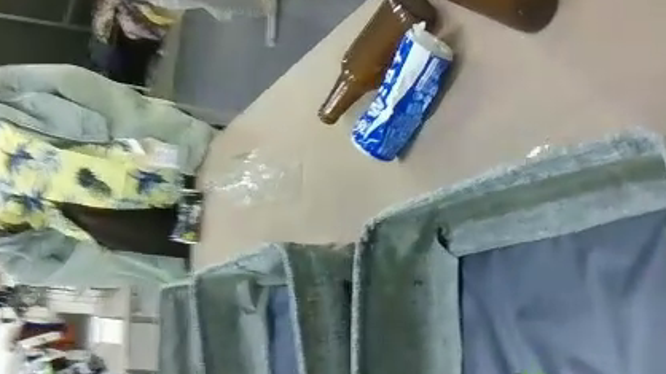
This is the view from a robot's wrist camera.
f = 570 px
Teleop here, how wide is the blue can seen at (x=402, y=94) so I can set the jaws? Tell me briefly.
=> I'd put it at 2.1 inches.
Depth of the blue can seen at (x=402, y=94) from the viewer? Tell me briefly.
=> Approximately 20.6 inches.
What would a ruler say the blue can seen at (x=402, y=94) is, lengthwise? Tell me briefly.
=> Best guess, 5.2 inches.
